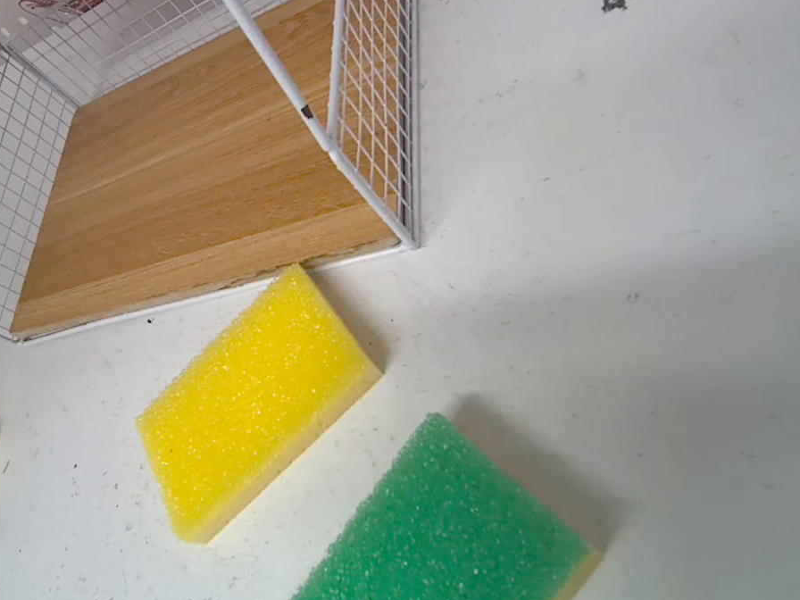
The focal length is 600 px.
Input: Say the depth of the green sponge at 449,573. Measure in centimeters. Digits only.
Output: 20.3
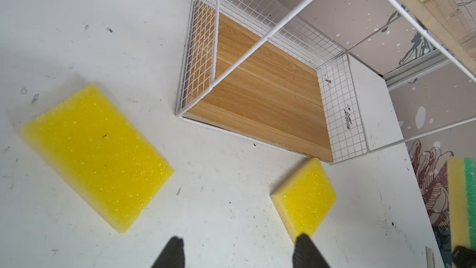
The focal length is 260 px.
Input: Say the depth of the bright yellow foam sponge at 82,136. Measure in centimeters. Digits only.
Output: 22.3
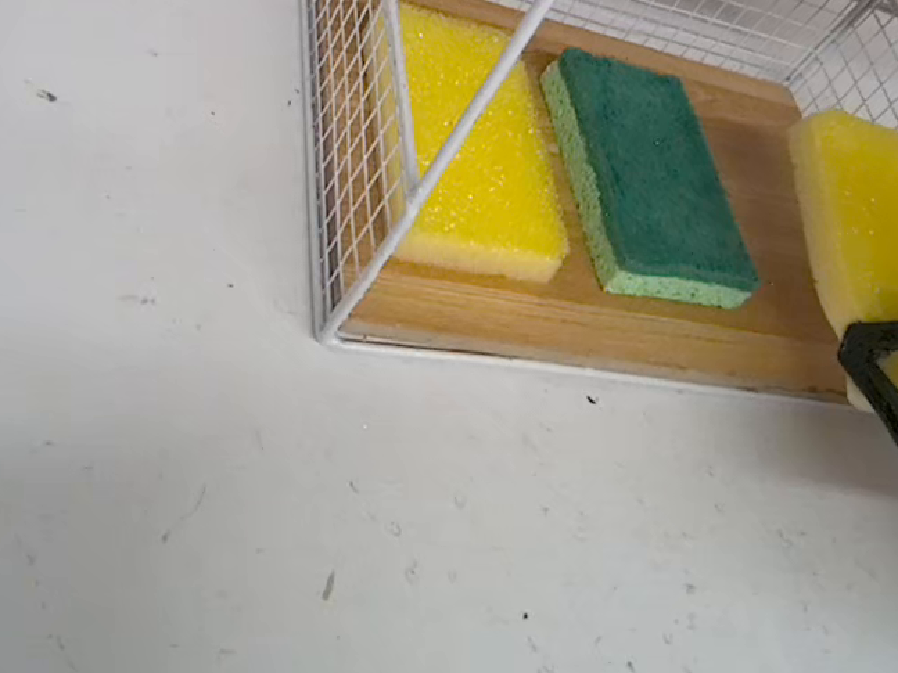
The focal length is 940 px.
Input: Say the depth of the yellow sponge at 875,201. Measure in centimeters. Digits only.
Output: 38.5
